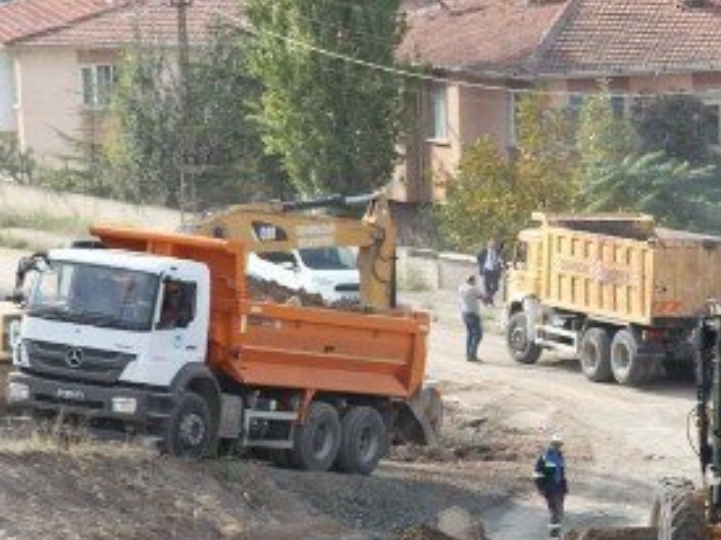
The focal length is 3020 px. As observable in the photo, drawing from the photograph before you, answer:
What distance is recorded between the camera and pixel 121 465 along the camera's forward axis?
32932 millimetres

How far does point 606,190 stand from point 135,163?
13659mm

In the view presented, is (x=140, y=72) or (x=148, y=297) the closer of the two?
(x=148, y=297)

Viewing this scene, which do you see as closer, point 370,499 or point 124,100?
point 370,499

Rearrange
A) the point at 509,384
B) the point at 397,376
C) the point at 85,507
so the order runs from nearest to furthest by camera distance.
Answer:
1. the point at 85,507
2. the point at 397,376
3. the point at 509,384

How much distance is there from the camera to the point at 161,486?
3294 cm

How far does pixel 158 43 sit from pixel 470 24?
7278 mm

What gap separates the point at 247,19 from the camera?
6824cm

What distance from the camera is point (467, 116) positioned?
6737cm

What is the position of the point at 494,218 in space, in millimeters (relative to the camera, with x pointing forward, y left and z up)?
(61822, -2732, 1047)

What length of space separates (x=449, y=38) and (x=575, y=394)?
82.9ft

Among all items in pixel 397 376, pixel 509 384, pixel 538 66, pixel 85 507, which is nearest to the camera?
pixel 85 507

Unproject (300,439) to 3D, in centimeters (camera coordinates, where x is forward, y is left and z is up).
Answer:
(3603, 72, -201)

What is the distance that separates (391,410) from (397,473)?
43.2 inches

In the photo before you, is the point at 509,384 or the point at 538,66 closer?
the point at 509,384

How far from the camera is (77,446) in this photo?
33.2 meters

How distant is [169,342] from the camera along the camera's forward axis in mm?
34439

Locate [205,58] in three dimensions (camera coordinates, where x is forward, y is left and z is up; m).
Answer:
(70.16, 3.56, 4.86)

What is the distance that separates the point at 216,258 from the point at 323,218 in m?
6.34

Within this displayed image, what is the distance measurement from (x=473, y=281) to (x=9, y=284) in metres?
9.23

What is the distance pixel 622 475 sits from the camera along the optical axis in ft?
126

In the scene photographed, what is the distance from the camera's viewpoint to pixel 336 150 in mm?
64877

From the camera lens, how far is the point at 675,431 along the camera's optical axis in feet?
138
